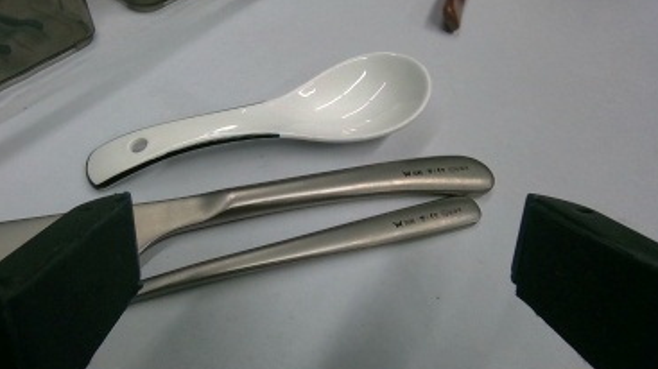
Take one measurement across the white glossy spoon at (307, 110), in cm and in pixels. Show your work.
Physical size ≈ 13.4 cm
Opposite edges: (87, 166), (428, 81)
Apparent size = √((428 - 87)² + (166 - 81)²) = 351 px
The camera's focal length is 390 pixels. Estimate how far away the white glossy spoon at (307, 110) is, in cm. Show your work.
Depth = focal length × physical size / apparent size = 390 × 13.4 / 351 = 14.9 cm
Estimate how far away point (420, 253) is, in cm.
13.7
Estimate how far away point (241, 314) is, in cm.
11.7
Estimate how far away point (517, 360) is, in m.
0.120
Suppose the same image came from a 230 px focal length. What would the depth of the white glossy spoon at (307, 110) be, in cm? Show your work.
Depth = focal length × physical size / apparent size = 230 × 13.4 / 351 = 8.8 cm
